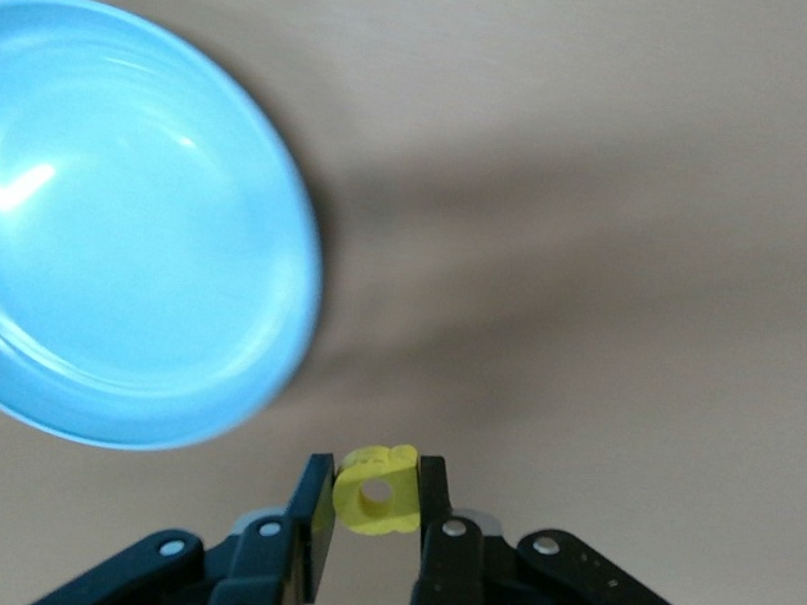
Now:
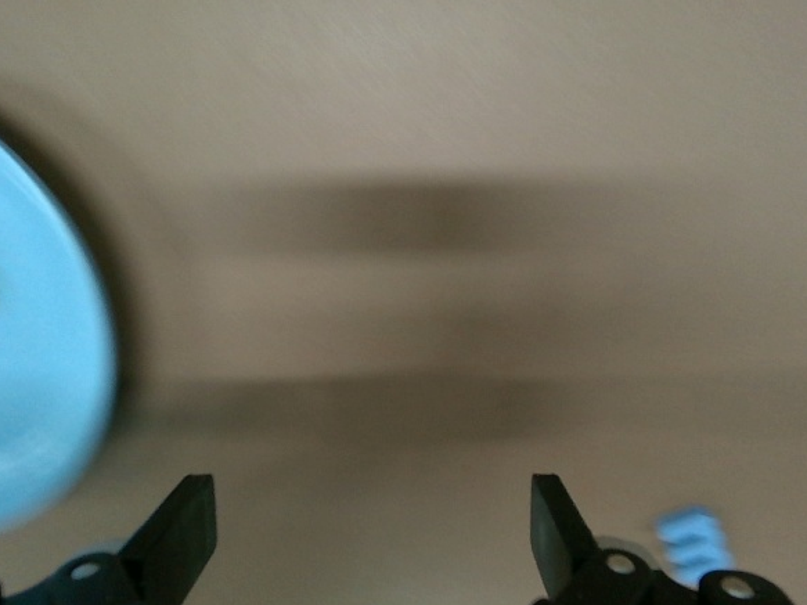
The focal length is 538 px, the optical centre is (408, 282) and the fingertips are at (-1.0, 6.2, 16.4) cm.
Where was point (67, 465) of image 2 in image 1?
[281, 373]
